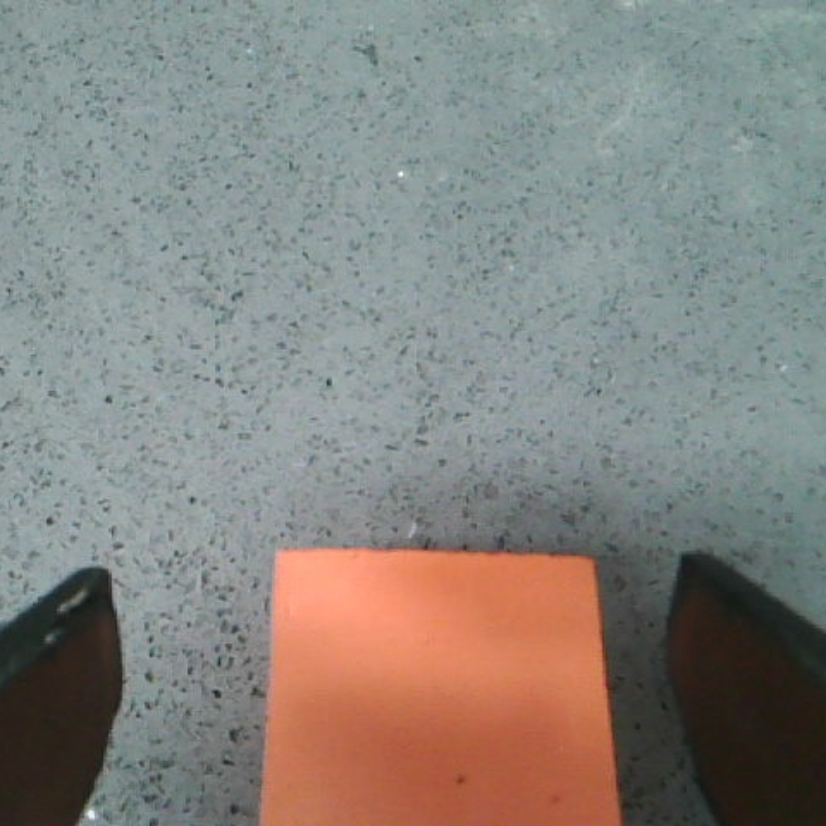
- Wrist camera up/down from the gripper axis toward the orange block: Down.
- the orange block L-R distance from jaws: Right: 0.5cm.
- the orange block z-depth: 14.6cm.
